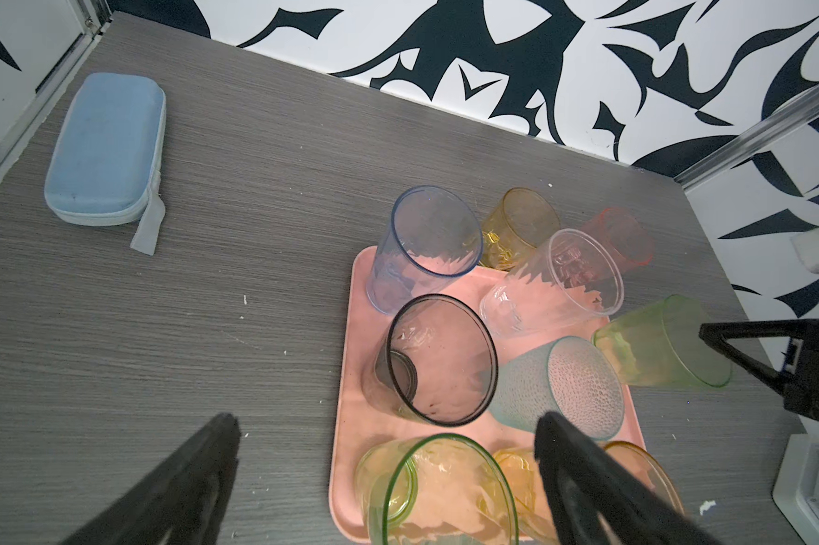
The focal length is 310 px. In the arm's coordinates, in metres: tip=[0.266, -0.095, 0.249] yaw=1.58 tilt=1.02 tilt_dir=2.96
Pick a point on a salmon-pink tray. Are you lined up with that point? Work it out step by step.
Salmon-pink tray: at (365, 427)
Where the gripper would land if lowered straight down: (308, 444)
Offset right in the image ≈ 0.054 m
Offset up in the image ≈ 0.014 m
Image right, in the arm's axes = (cos(yaw), sin(yaw)) = (cos(1.58), sin(1.58)) = (-0.009, 1.000)
Image up, in the arm's axes = (-sin(yaw), cos(yaw)) = (-1.000, -0.009)
Move = offset right × image right + offset up × image up = 0.054 × (-0.009, 1.000) + 0.014 × (-1.000, -0.009) = (-0.014, 0.054) m
Goal = tip + move = (0.266, -0.095) + (-0.014, 0.054) = (0.252, -0.041) m
Distance to move = √((-0.014)² + 0.054²) = 0.056 m
Lined up (within 0.02 m)? 0.056 ≥ 0.02, so no
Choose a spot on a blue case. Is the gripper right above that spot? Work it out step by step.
Blue case: at (102, 179)
Where the gripper would land if lowered straight down: (308, 444)
Offset right in the image ≈ -0.223 m
Offset up in the image ≈ 0.208 m
Image right, in the arm's axes = (cos(yaw), sin(yaw)) = (cos(1.58), sin(1.58)) = (-0.009, 1.000)
Image up, in the arm's axes = (-sin(yaw), cos(yaw)) = (-1.000, -0.009)
Move = offset right × image right + offset up × image up = -0.223 × (-0.009, 1.000) + 0.208 × (-1.000, -0.009) = (-0.206, -0.225) m
Goal = tip + move = (0.266, -0.095) + (-0.206, -0.225) = (0.060, -0.320) m
Distance to move = √((-0.206)² + (-0.225)²) = 0.305 m
Lined up (within 0.02 m)? 0.305 ≥ 0.02, so no
